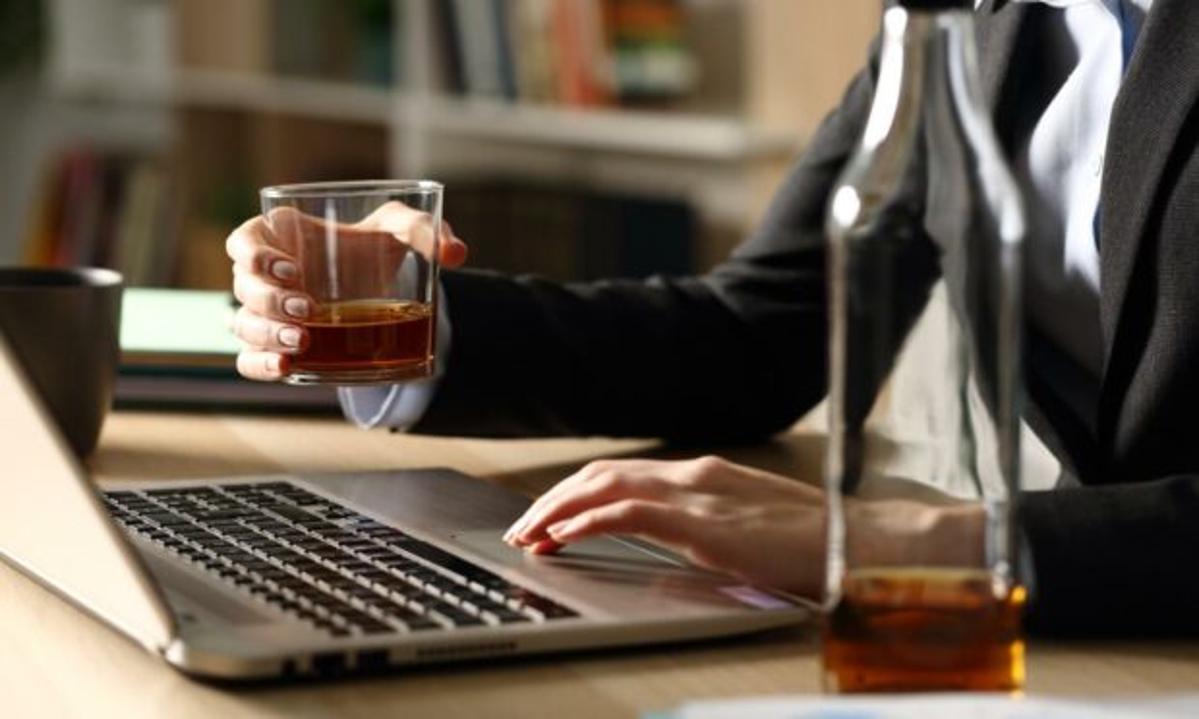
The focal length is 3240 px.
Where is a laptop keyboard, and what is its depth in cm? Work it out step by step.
Pixel: (325, 559)
Opposite edges: (105, 497), (577, 613)
Size in pixels = √((577 − 105)² + (613 − 497)²) = 486 px
Actual size ≈ 24.0 cm
Depth = focal length × actual size ÷ size in pixels = 3240 × 24.0 ÷ 486 = 160.0 cm
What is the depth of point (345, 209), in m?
1.720
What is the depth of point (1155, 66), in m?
1.763
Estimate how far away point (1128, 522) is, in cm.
157.0
